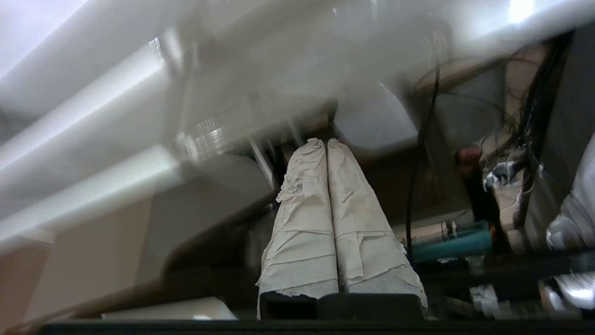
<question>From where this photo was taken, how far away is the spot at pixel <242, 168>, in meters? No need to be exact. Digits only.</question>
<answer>0.81</answer>
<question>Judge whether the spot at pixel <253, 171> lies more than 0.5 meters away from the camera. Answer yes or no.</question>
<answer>Yes.</answer>
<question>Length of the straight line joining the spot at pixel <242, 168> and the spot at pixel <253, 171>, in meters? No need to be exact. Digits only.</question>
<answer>0.03</answer>
